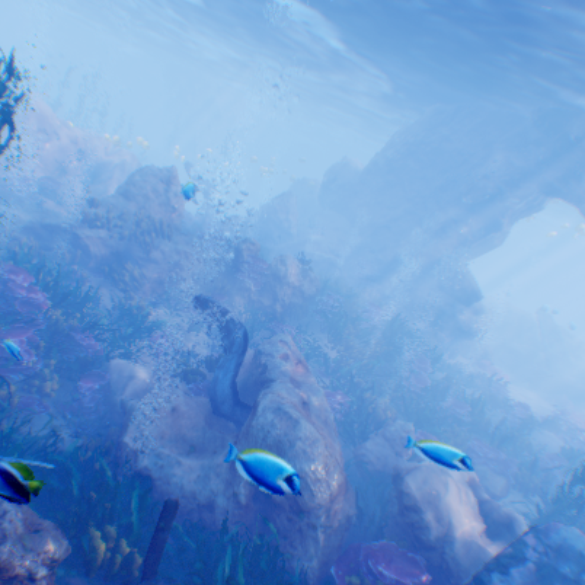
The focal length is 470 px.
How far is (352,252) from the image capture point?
97.7 ft

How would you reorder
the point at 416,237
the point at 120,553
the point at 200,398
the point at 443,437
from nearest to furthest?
the point at 120,553 → the point at 200,398 → the point at 443,437 → the point at 416,237

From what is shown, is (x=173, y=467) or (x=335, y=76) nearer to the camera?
(x=173, y=467)

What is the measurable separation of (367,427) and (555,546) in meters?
7.14

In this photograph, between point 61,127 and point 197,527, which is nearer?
point 197,527

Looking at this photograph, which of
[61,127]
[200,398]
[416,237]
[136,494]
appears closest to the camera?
[136,494]

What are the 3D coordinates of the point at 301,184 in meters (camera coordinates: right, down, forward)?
(0.59, -8.53, 38.86)

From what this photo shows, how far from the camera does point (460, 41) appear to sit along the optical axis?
19015mm

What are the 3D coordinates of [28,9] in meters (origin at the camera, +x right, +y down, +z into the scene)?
(-34.41, -36.21, 61.86)

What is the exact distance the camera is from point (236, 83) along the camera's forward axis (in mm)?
52906

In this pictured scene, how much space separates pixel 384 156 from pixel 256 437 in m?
25.3

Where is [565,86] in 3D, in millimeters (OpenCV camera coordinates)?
(10234, -7645, 19332)

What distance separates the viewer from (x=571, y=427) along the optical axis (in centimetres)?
2183

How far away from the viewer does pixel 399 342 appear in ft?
61.8

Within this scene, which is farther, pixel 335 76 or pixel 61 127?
pixel 335 76

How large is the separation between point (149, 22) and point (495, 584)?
144 feet

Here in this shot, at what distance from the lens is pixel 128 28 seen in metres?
45.5

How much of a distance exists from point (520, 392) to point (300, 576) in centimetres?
2595

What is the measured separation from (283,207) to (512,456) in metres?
19.4

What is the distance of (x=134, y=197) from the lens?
16916 millimetres

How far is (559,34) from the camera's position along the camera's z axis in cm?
1565

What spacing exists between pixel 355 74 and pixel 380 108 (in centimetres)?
699

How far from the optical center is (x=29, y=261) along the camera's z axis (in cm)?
1319
